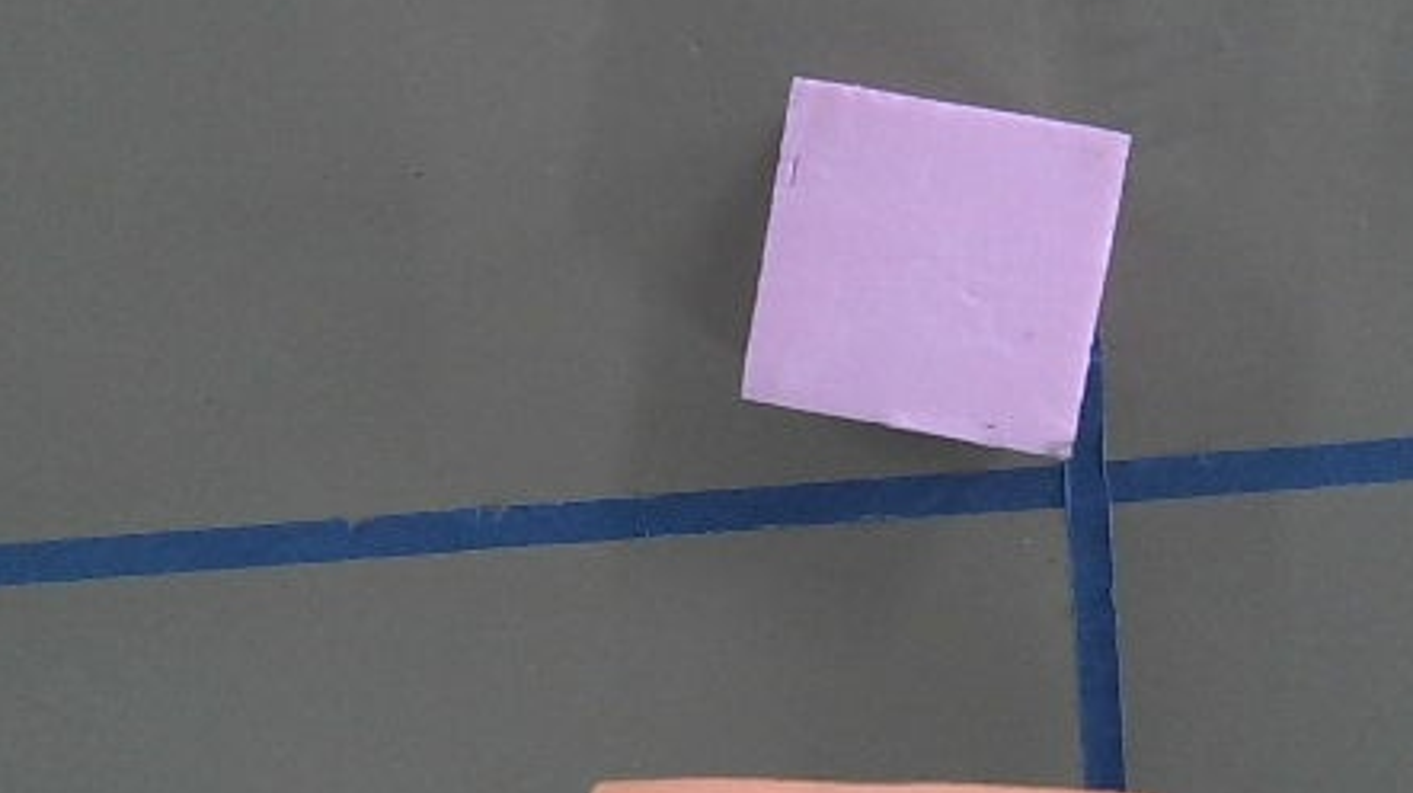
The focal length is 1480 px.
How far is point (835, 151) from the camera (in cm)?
26.8
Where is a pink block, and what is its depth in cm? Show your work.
Pixel: (938, 263)
Endpoints: (767, 239), (1100, 298)
Size in pixels = sqrt((1100 - 767)^2 + (298 - 239)^2) = 338 px
True size: about 6.2 cm
Distance from the camera = focal length * true size / size in pixels = 1480 * 6.2 / 338 = 27.1 cm
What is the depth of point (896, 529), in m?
0.336
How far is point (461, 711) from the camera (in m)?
0.343
